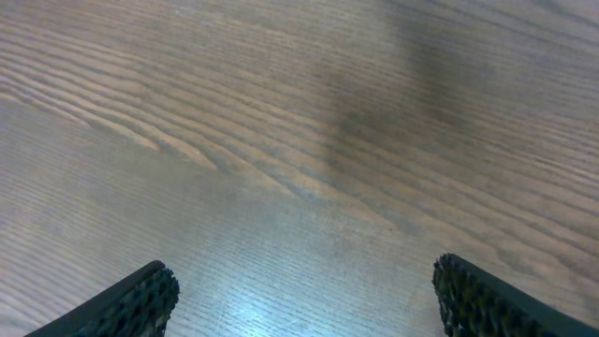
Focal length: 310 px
I'd like the distance from the camera to the surface at <177, 200>. (Unit: millimetres) A rough figure will do. Number only. -> 269
How far apart are the surface at <48, 142> and the surface at <255, 125> in real space, point to point? (Unit: millimetres) A rough figure will do. Number only. -> 206
Which one's further back, the surface at <441, 298> or the surface at <48, 142>? -> surface at <48, 142>
In this picture, how far from the camera is the surface at <255, 125>? (Unit: millimetres) A rough figure will do. Number only. -> 272
Calculate the distance from the surface at <207, 199> to the surface at <177, 200>. (Unit: millimetres) A rough figure will do. Number only. -> 28
Determine whether the surface at <207, 199> is located at a distance greater than 500 millimetres from the camera. (Y/N) -> N
